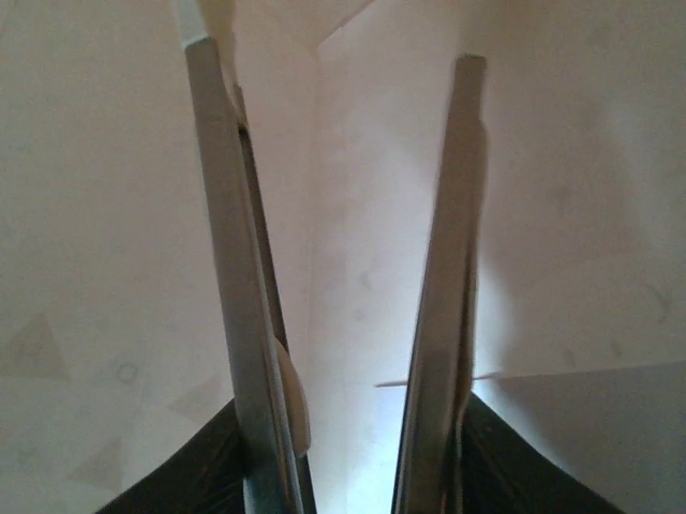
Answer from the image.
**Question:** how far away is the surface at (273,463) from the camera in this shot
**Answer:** The surface at (273,463) sits about 0.079 metres away.

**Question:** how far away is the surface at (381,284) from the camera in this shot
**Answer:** The surface at (381,284) sits about 0.237 metres away.

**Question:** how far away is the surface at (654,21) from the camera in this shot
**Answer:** The surface at (654,21) sits about 0.140 metres away.

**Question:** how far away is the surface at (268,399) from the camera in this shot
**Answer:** The surface at (268,399) sits about 0.082 metres away.

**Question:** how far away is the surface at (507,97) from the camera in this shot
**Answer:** The surface at (507,97) sits about 0.177 metres away.

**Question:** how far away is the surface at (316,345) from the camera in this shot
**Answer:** The surface at (316,345) sits about 0.281 metres away.

